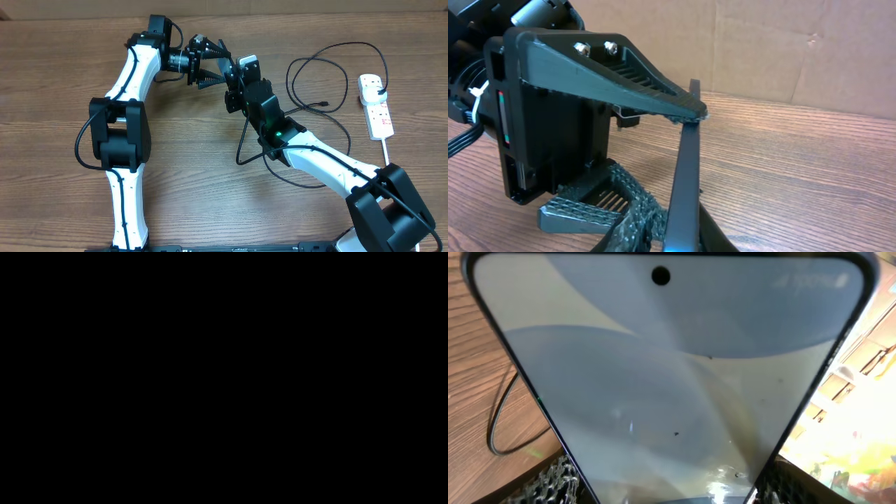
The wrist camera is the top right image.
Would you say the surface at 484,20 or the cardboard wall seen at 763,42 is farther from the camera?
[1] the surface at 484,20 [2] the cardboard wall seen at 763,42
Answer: [2]
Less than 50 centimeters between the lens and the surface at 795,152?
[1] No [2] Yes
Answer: [2]
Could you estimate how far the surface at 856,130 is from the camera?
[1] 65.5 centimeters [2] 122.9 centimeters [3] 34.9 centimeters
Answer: [3]
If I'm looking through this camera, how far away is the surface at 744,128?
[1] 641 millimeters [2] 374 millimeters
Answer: [2]
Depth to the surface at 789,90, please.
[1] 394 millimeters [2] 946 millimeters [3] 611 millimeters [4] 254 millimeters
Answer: [1]
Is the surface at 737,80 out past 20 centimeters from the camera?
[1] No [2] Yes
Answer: [2]
